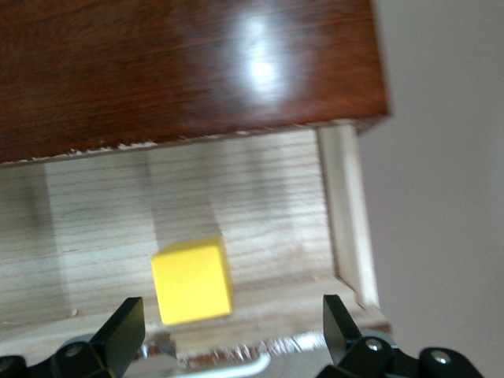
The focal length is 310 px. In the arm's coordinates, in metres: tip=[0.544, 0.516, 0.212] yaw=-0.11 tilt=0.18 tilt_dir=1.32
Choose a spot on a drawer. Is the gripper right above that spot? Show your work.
Drawer: pixel (84, 222)
Going straight down, the gripper lands at: (237, 267)
Error right in the picture ≈ -0.129 m
Error up in the picture ≈ 0.040 m
Picture right, in the arm's axes = (cos(yaw), sin(yaw)) = (cos(-0.11), sin(-0.11)) = (0.994, -0.110)
Picture up, in the arm's axes = (-sin(yaw), cos(yaw)) = (0.110, 0.994)
Move = error right × picture right + error up × picture up = -0.129 × (0.994, -0.110) + 0.040 × (0.110, 0.994) = (-0.124, 0.054) m
New position = tip + move = (0.544, 0.516) + (-0.124, 0.054) = (0.420, 0.570) m
Distance to move = √((-0.124)² + 0.054²) = 0.135 m
Lined up (within 0.02 m)? 0.135 ≥ 0.02, so no
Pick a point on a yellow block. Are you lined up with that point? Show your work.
Yellow block: pixel (190, 269)
Going straight down, the gripper lands at: (237, 267)
Error right in the picture ≈ -0.031 m
Error up in the picture ≈ 0.009 m
Picture right, in the arm's axes = (cos(yaw), sin(yaw)) = (cos(-0.11), sin(-0.11)) = (0.994, -0.110)
Picture up, in the arm's axes = (-sin(yaw), cos(yaw)) = (0.110, 0.994)
Move = error right × picture right + error up × picture up = -0.031 × (0.994, -0.110) + 0.009 × (0.110, 0.994) = (-0.030, 0.012) m
New position = tip + move = (0.544, 0.516) + (-0.030, 0.012) = (0.514, 0.528) m
Distance to move = √((-0.030)² + 0.012²) = 0.032 m
Lined up (within 0.02 m)? 0.032 ≥ 0.02, so no
